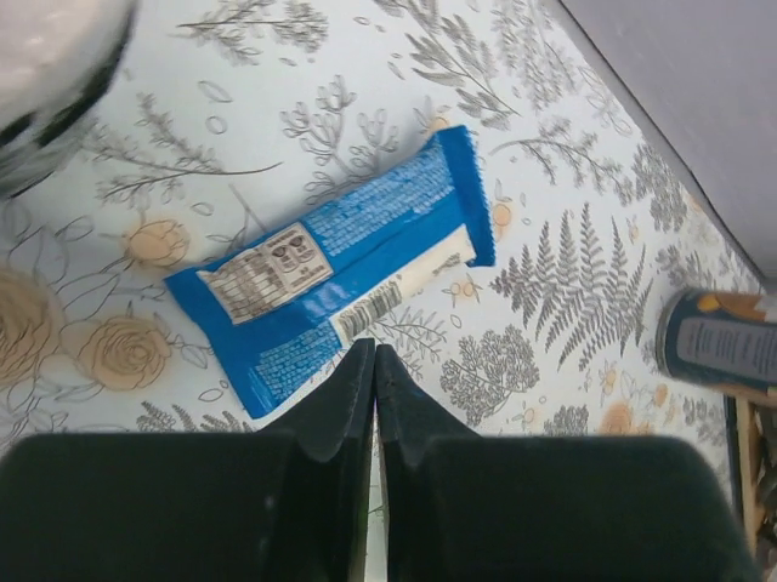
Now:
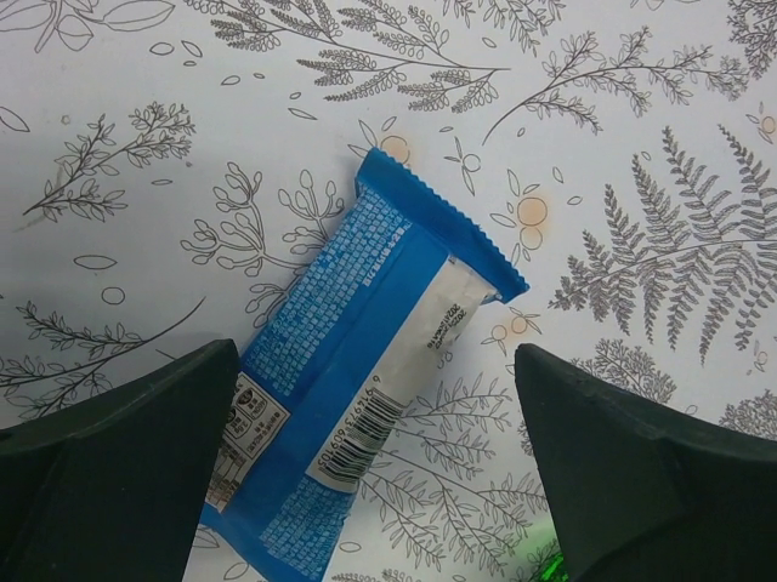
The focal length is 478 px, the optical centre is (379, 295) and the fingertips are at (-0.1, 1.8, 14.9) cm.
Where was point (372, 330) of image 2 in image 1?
[408, 243]
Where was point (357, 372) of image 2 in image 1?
[388, 267]
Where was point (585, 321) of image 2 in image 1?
[506, 307]
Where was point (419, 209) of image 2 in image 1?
[461, 180]
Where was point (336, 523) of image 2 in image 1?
[322, 363]
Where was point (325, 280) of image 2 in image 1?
[389, 192]
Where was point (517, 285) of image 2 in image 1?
[489, 260]
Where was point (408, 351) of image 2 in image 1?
[424, 268]
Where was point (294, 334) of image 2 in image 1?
[353, 217]
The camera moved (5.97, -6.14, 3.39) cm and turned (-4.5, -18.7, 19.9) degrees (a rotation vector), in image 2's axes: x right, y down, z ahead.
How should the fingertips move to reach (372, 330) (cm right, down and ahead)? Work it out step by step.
Same point in image 1: (408, 243)
Lens distortion: small
Corrected for the turn = (408, 243) rotated by (4.5, 18.7, -19.9) degrees = (543, 164)
Disparity in x = 543 - 372 = 171 px
Pixels from centre = 543 - 379 = 164 px
Depth = (focal length × move right - pixels from centre × move ahead) / disparity = (478 × 5.97 - 164 × 3.39) / 171 = (2853.66 - 555.96) / 171 = 2297.7 / 171 = 13.4 cm
Right of the camera = (x - centre x) × depth / focal length = (372 - 379) × 13.4 / 478 = -0.2 cm
Down from the camera = (y - centre y) × depth / focal length = (330 - 295) × 13.4 / 478 = 1.0 cm
From the fingertips = (right, down, depth) - fingertips = (-0.2, 1.0, 13.4) - (-0.1, 1.8, 14.9) = (-0.1, -0.8, -1.5) cm
Between the fingers? maybe
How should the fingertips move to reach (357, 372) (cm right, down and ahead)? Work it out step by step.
Same point in image 1: (388, 267)
Lens distortion: small
Corrected for the turn = (388, 267) rotated by (4.5, 18.7, -19.9) degrees = (530, 197)
Disparity in y = 197 - 372 = -175 px
Pixels from centre = 197 - 295 = -98 px
Depth = (focal length × move down - pixels from centre × move ahead) / disparity = (478 × (-6.14) - (-98) × 3.39) / (-175) = (-2934.92 - (-332.22)) / (-175) = -2602.7 / (-175) = 14.9 cm
Right of the camera = (x - centre x) × depth / focal length = (357 - 379) × 14.9 / 478 = -0.7 cm
Down from the camera = (y - centre y) × depth / focal length = (372 - 295) × 14.9 / 478 = 2.4 cm
From the fingertips = (right, down, depth) - fingertips = (-0.7, 2.4, 14.9) - (-0.1, 1.8, 14.9) = (-0.6, 0.6, 0.0) cm
Between the fingers? yes
